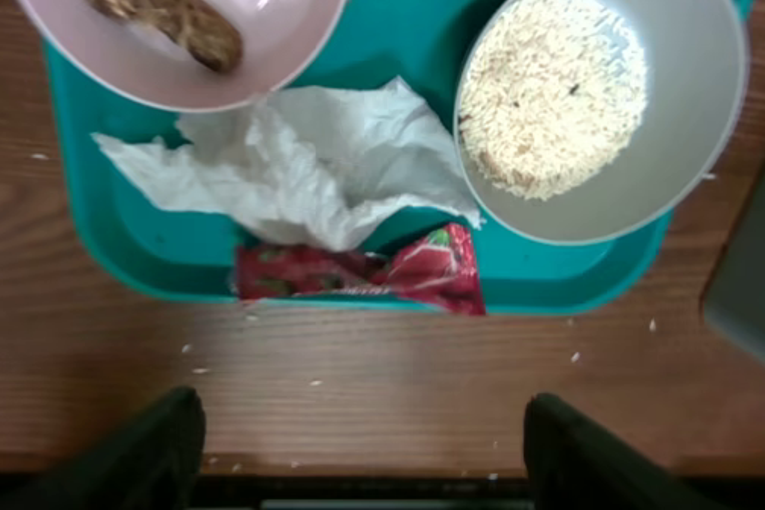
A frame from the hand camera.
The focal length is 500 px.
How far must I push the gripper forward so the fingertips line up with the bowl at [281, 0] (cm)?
16.0 centimeters ahead.
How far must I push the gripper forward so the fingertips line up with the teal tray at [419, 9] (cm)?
17.2 centimeters ahead.
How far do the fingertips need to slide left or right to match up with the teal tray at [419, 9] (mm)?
I'd say 24 millimeters right.
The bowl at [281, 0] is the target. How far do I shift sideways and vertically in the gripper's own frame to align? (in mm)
Move the gripper 35 millimeters left and 71 millimeters up.
